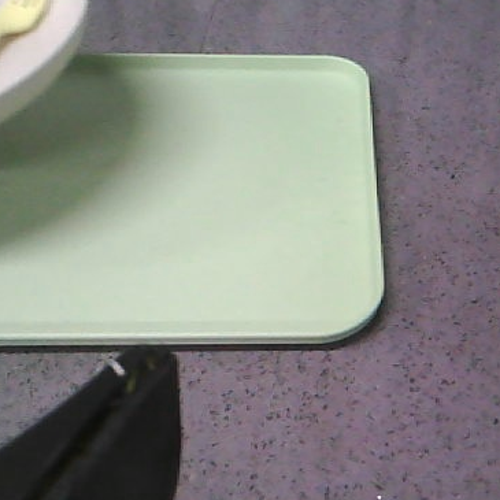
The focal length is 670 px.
How far to the side of the end effector does the light-green tray located at (x=181, y=199) lie (mm)? Answer in JSON. Use signs: + is right.
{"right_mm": -100}

In the direction the gripper is pointing, how far off is the light-green tray located at (x=181, y=199) (mm)? Answer in JSON.
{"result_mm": 281}

